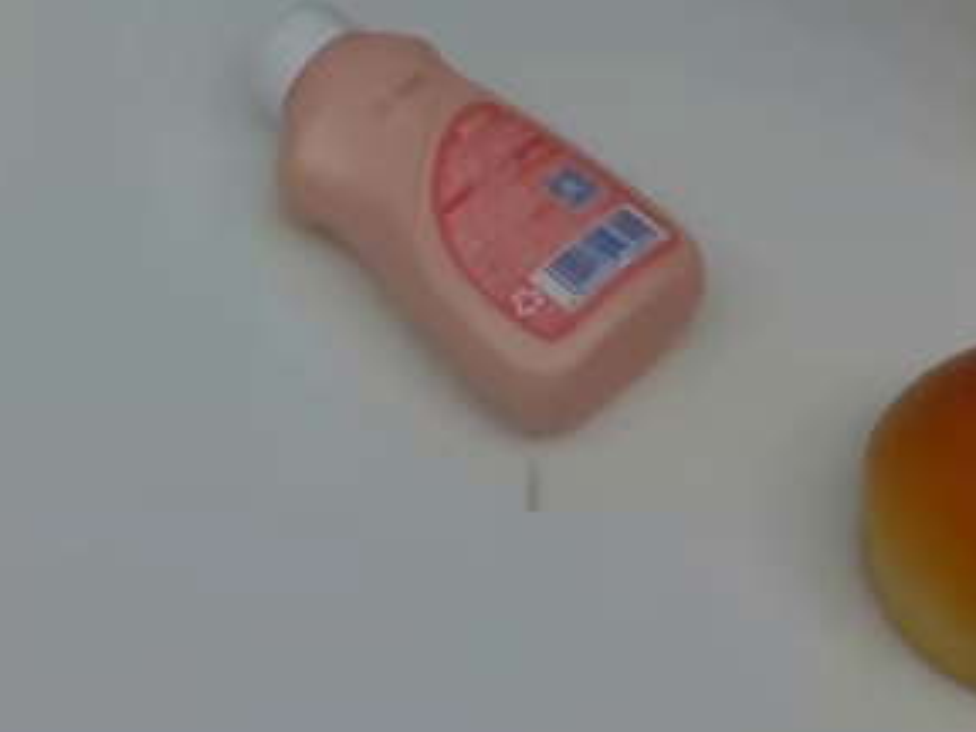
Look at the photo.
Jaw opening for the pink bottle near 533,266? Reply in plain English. It's about 4.6 centimetres across.
